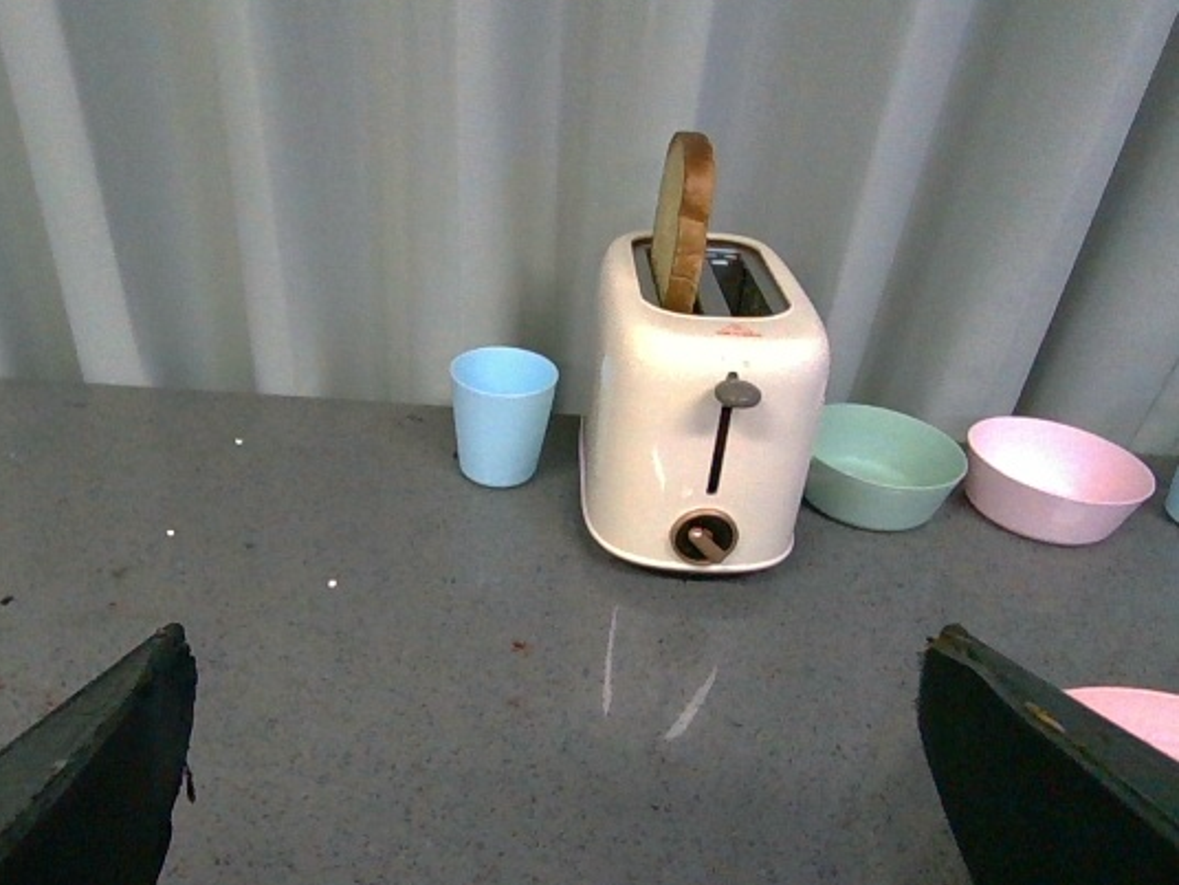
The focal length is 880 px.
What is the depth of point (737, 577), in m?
0.571
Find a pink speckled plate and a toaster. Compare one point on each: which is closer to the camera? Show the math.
Pink speckled plate: at (1147, 714), depth: about 43.9 cm
Toaster: at (707, 395), depth: about 48.8 cm
Depths: 43.9 < 48.8
Answer: pink speckled plate
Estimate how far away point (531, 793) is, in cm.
42.1
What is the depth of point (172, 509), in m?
0.616
